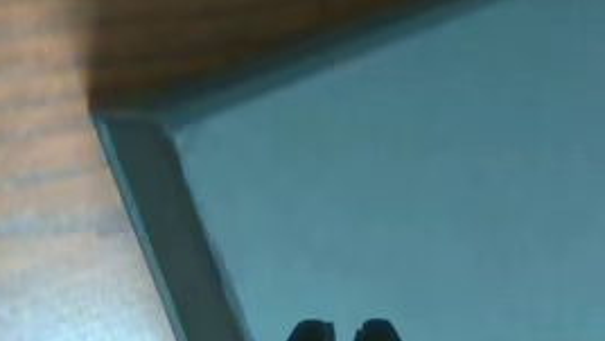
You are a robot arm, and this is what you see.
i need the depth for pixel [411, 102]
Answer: roughly 0.207m
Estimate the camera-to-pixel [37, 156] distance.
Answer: roughly 0.241m
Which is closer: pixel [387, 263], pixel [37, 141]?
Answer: pixel [387, 263]
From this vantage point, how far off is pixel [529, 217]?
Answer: roughly 0.232m
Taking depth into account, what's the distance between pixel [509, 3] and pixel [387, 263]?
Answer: roughly 0.088m
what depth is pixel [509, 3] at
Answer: roughly 0.221m
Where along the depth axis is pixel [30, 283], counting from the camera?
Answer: roughly 0.244m
